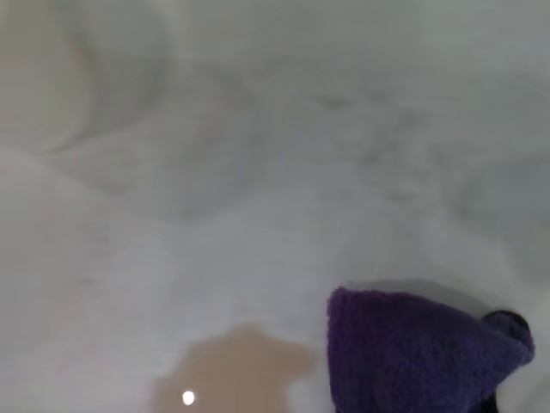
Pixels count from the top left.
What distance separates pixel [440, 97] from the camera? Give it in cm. 20.8 cm
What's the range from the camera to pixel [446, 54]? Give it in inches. 8.4 in
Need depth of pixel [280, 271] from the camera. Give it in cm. 20.2 cm
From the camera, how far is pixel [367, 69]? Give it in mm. 213 mm
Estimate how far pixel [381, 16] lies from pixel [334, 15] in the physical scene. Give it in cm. 2.0 cm
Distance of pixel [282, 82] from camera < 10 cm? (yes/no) No
